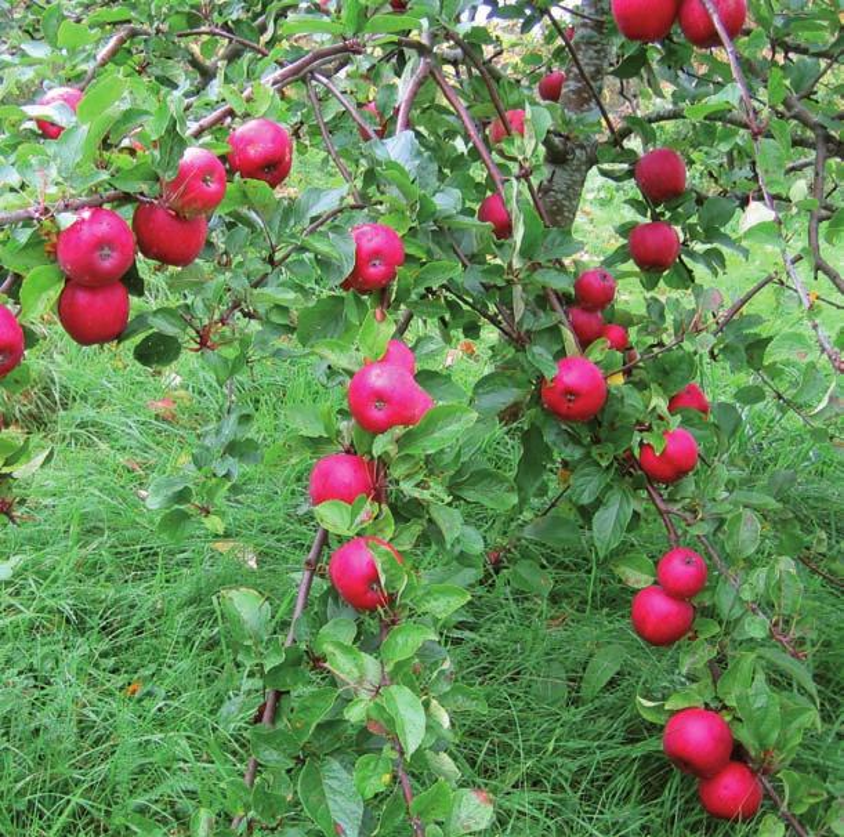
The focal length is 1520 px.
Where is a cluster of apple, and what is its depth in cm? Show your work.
Pixel: (362, 475)
Opposite edges: (346, 600), (392, 340)
Span in pixels = √((392 − 346)² + (600 − 340)²) = 264 px
Real span ≈ 22.7 cm
Distance = focal length × real span ÷ span in pixels = 1520 × 22.7 ÷ 264 = 130.7 cm
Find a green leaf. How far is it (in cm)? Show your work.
Pixel: (437, 430)
Opposite edges: (399, 449), (473, 410)
Span in pixels = √((473 − 399)² + (449 − 410)²) = 84 px
Real span ≈ 7.1 cm
Distance = focal length × real span ÷ span in pixels = 1520 × 7.1 ÷ 84 = 128.5 cm
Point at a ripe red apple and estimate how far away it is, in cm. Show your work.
Pixel: (386, 398)
Opposite edges: (348, 390), (431, 406)
Span in pixels = √((431 − 348)² + (406 − 390)²) = 85 px
Real span ≈ 7.2 cm
Distance = focal length × real span ÷ span in pixels = 1520 × 7.2 ÷ 85 = 128.8 cm
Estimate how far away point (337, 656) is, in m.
1.25
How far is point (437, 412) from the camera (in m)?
1.30
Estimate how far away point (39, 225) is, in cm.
120.5
